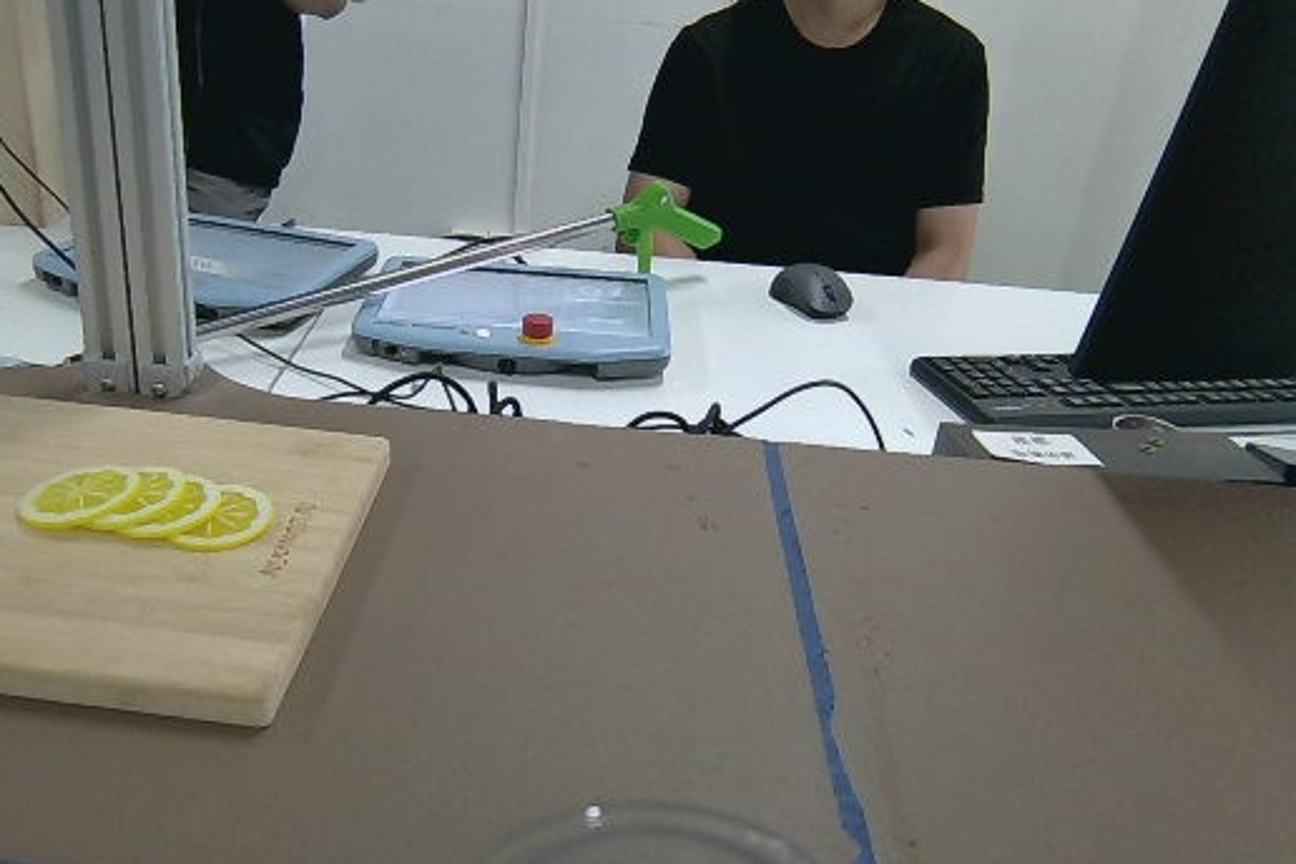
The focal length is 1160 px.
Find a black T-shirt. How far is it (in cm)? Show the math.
Pixel: (810, 146)
Opposite edges: (645, 110), (986, 137)
Span in pixels = sqrt((986 - 645)**2 + (137 - 110)**2) = 342 px
Real span ~ 47.0 cm
Depth = focal length * real span / span in pixels = 1160 * 47.0 / 342 = 159.4 cm
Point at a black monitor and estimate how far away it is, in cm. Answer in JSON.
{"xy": [1221, 282], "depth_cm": 76.2}
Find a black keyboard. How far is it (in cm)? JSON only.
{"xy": [1020, 390], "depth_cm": 106.4}
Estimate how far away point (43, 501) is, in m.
0.58
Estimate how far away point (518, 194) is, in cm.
262.1
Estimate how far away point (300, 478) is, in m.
0.63
